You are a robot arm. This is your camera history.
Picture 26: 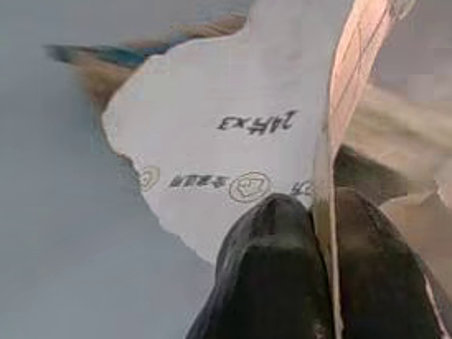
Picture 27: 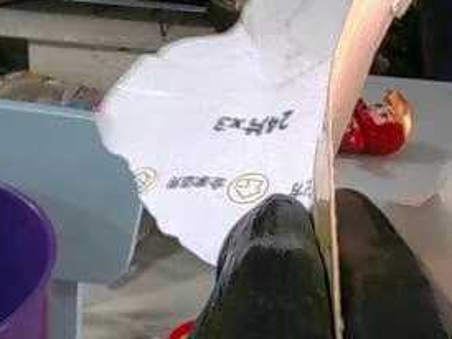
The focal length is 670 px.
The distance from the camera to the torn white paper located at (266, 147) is 5.4 in.
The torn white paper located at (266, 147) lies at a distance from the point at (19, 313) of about 16.5 in.
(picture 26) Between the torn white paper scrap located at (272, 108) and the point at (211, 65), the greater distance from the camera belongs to the point at (211, 65).
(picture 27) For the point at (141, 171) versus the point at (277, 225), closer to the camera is the point at (277, 225).
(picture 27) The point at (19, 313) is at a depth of 19.9 in.
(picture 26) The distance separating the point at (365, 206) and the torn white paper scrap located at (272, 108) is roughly 2.1 in.
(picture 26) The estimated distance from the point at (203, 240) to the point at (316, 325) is 2.4 in.
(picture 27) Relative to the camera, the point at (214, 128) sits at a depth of 5.9 in.
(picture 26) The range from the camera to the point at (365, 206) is 3.2 in.
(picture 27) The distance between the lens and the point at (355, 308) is 2.7 in.
